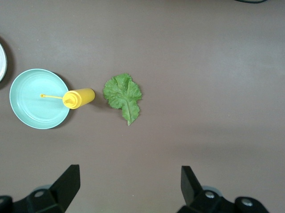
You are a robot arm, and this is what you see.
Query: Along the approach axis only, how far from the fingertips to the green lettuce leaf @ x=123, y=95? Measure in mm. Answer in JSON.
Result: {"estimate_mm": 408}
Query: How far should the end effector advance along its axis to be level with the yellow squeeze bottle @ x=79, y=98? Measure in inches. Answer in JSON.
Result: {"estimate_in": 11.1}
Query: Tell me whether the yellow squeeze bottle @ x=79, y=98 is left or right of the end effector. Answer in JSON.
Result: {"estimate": "left"}
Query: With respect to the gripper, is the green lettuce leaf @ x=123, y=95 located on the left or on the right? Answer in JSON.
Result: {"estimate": "left"}
